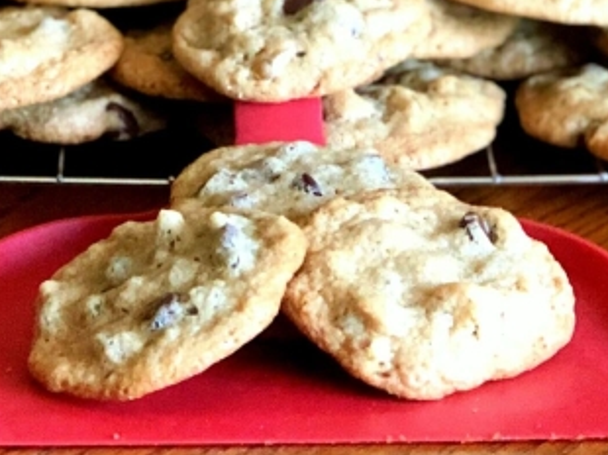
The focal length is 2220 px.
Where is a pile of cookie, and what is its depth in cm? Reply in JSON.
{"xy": [312, 271], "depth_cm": 49.6}
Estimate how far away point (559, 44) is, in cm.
60.6
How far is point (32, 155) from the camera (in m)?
0.587
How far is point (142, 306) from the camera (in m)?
0.493
